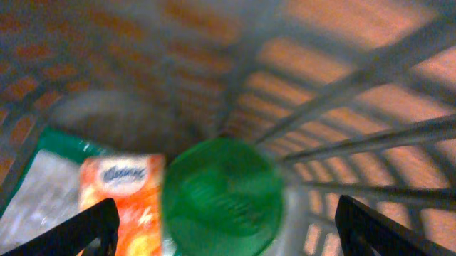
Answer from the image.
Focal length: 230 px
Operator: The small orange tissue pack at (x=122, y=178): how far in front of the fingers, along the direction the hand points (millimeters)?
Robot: 55
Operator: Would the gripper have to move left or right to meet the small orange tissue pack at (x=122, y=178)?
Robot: left
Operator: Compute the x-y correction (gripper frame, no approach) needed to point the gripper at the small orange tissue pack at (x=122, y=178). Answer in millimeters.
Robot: 71 to the left; 27 down
